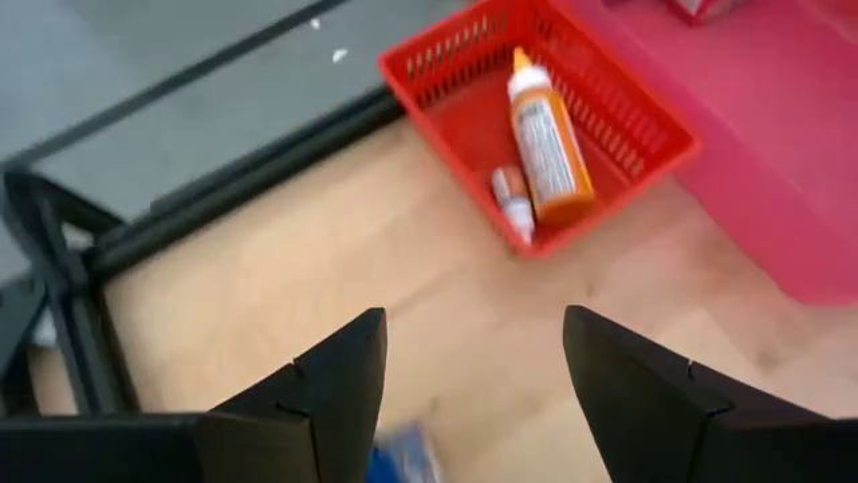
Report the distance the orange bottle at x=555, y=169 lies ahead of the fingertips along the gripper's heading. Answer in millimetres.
Something like 146 millimetres.
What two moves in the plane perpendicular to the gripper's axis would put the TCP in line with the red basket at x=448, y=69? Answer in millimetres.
The gripper should go 1 millimetre to the left and 67 millimetres up.
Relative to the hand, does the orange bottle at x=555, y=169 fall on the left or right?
I'd say right.
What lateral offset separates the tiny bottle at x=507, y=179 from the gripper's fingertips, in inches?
About 1.3 inches to the right.
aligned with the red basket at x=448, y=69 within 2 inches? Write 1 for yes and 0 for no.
0
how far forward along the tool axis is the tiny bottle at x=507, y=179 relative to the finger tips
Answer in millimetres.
162 millimetres forward.
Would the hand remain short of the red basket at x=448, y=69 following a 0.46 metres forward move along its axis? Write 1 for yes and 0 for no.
0
